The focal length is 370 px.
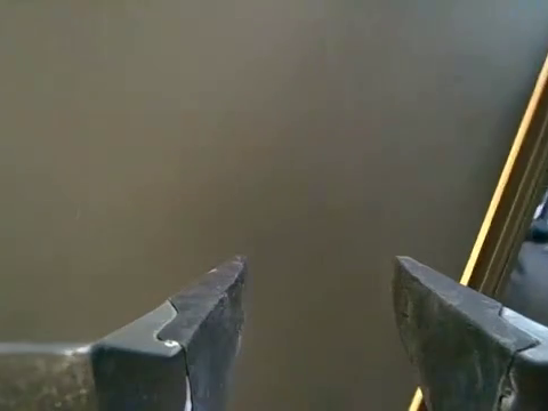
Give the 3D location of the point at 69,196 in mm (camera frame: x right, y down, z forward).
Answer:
(-126, -5, 226)

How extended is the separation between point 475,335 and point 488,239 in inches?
9.98

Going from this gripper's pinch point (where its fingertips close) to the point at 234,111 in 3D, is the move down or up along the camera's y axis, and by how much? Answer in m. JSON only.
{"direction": "up", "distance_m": 0.081}

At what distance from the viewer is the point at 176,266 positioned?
0.789 ft

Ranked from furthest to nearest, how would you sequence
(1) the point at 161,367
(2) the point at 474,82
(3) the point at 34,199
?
1. (2) the point at 474,82
2. (3) the point at 34,199
3. (1) the point at 161,367

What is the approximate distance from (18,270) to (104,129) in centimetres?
10.1

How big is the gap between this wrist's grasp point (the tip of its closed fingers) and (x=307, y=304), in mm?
157

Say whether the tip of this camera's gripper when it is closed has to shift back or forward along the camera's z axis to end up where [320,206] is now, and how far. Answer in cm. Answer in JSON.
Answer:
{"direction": "forward", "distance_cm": 14.4}

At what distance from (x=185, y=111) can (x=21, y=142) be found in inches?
3.86

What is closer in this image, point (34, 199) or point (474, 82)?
point (34, 199)

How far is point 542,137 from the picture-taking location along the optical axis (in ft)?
0.903

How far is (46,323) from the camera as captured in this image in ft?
0.755

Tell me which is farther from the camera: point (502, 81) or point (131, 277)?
point (502, 81)

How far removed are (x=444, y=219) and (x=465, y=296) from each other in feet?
0.699

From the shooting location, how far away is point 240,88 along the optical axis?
0.777 feet

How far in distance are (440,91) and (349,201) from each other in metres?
0.101

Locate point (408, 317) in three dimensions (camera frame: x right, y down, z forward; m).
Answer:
(0.031, 0.026, 0.084)

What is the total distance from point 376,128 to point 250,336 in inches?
6.58

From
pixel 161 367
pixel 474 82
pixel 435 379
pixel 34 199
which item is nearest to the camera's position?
pixel 161 367

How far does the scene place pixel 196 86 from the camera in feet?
0.762

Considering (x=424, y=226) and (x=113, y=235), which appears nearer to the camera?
(x=113, y=235)

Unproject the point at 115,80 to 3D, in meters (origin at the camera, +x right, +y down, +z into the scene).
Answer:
(-0.096, -0.076, 0.224)

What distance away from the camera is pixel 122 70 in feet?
0.736

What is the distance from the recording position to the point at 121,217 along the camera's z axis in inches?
9.13

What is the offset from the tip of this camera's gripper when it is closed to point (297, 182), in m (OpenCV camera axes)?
(0.005, -0.036, 0.140)

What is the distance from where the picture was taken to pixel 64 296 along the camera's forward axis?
0.756 ft

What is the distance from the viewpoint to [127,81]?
0.739ft
